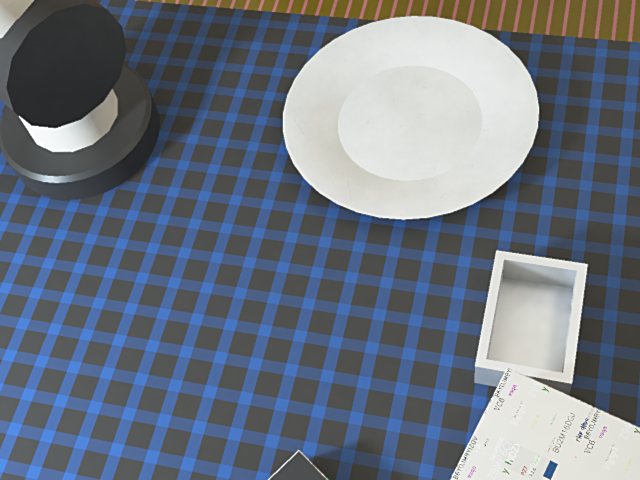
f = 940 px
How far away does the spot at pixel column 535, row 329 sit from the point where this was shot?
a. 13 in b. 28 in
b
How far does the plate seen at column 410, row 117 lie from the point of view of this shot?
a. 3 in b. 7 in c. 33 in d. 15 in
c
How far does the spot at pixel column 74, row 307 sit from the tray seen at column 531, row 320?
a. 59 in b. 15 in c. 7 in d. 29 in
b
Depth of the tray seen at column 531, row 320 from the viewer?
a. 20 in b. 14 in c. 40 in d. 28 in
d
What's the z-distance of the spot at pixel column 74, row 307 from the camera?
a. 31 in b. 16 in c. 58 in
a
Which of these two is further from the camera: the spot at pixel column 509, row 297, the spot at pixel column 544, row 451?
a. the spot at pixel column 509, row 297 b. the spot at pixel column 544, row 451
a
